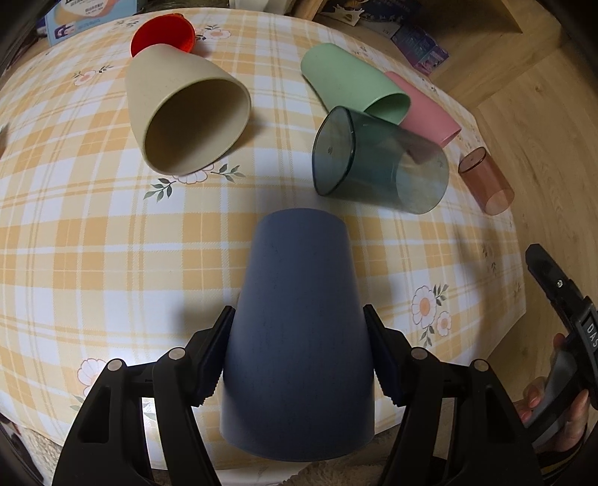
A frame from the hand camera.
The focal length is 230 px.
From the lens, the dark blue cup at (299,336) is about 77 millimeters away.
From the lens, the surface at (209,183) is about 143 millimeters away.
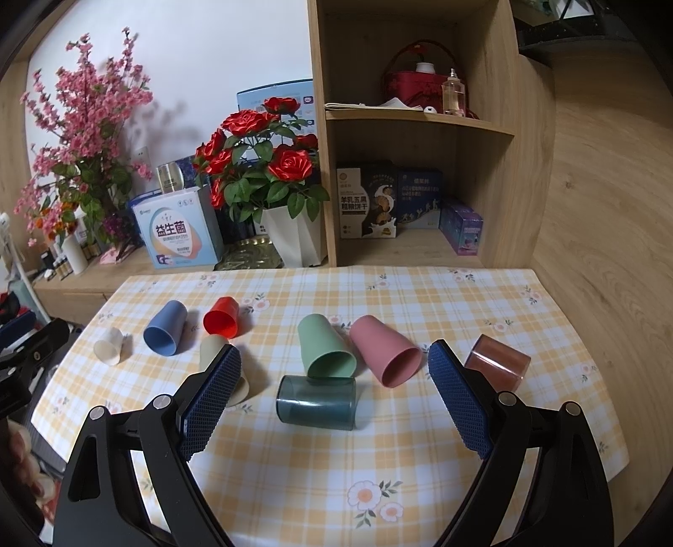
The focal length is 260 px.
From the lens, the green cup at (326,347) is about 331 millimeters away.
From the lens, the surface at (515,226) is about 509 millimeters away.
